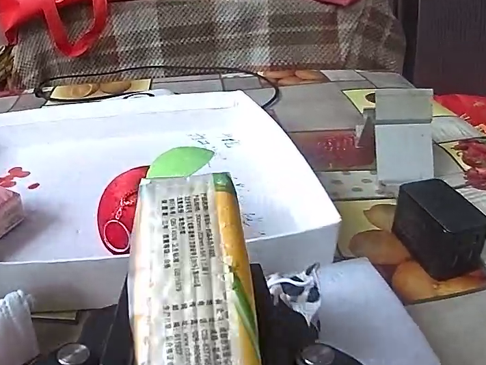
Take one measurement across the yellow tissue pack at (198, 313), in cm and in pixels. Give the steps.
Actual size ≈ 2.7 cm
Opposite edges: (129, 314), (255, 313)
Apparent size = sqrt((255 - 129)^2 + (314 - 313)^2) = 126 px
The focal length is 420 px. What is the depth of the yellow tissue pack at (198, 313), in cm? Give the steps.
Distance = focal length * actual size / apparent size = 420 * 2.7 / 126 = 9.0 cm
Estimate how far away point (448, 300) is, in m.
0.21
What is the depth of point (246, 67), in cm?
73.9
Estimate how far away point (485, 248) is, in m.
0.24
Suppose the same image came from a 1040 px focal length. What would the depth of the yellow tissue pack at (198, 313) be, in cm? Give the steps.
Distance = focal length * actual size / apparent size = 1040 * 2.7 / 126 = 22.3 cm
